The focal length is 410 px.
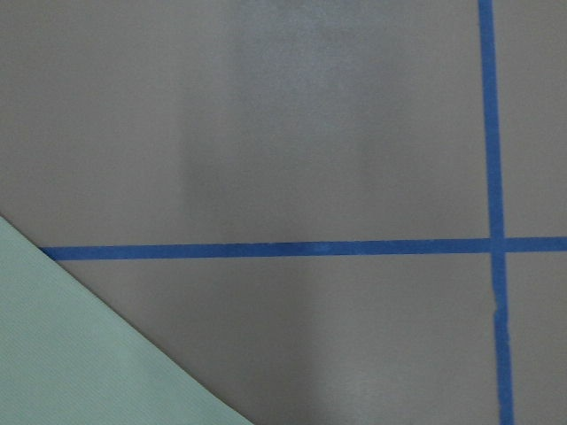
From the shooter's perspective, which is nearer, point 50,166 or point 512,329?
point 512,329

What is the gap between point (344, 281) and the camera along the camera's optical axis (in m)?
0.289

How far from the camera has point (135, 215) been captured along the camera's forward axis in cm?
30.0

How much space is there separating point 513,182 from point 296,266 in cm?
16.1

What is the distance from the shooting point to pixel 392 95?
290mm

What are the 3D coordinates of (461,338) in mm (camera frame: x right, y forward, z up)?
(122, 282, -88)

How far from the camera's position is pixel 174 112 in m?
0.300

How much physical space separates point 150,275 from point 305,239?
11.6cm

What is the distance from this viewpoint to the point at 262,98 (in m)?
0.297

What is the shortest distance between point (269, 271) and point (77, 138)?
17.4 cm

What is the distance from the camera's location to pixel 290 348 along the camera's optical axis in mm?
290

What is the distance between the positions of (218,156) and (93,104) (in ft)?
0.336

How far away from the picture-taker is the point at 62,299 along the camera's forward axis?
301mm

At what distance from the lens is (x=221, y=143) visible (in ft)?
0.976

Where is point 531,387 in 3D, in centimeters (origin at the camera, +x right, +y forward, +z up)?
(16.8, 27.8, -12.0)

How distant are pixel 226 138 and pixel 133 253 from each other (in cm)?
10.8

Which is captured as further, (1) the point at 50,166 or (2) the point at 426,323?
(1) the point at 50,166

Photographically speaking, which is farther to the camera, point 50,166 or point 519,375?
point 50,166

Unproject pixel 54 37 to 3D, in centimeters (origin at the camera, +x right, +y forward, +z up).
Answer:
(-17.4, 30.9, 13.2)

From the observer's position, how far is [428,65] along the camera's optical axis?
289mm

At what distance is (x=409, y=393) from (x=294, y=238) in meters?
0.133
